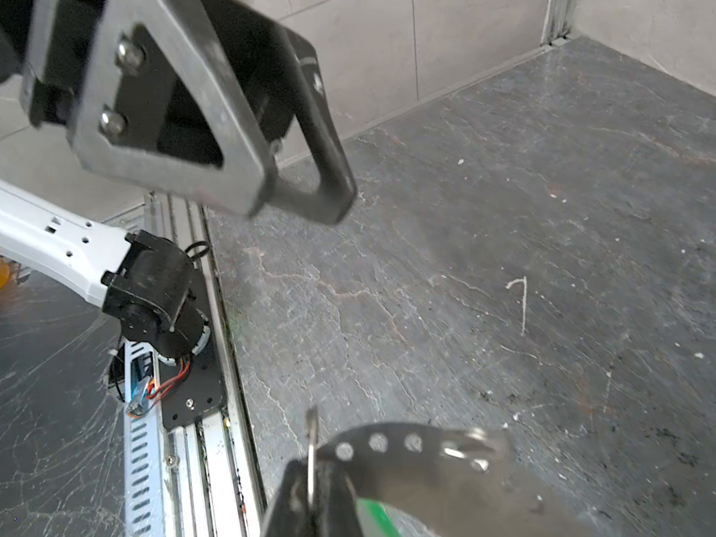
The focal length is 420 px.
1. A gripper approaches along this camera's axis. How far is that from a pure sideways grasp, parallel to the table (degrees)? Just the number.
51
